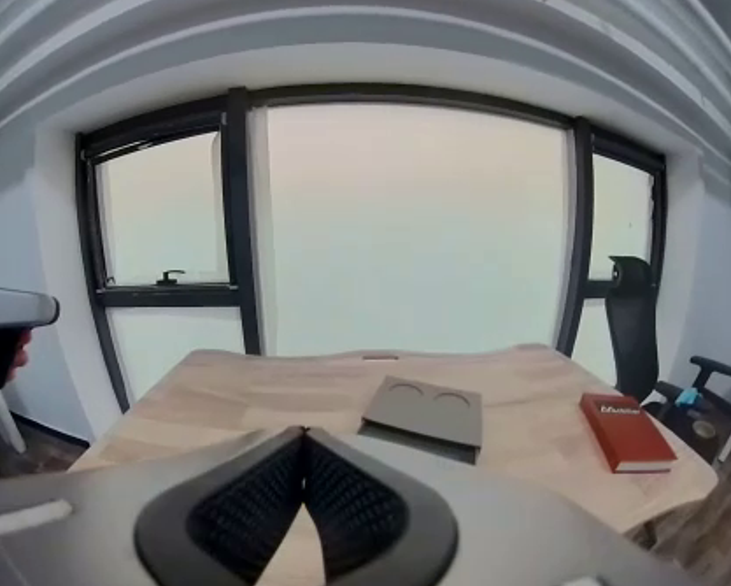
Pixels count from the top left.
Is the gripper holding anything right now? No, there is nothing between the gripper's fingers.
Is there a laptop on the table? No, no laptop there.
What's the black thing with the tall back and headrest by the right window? It's an office chair.
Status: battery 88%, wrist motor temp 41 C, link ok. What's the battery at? 88%
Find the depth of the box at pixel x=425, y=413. 54.5 centimeters
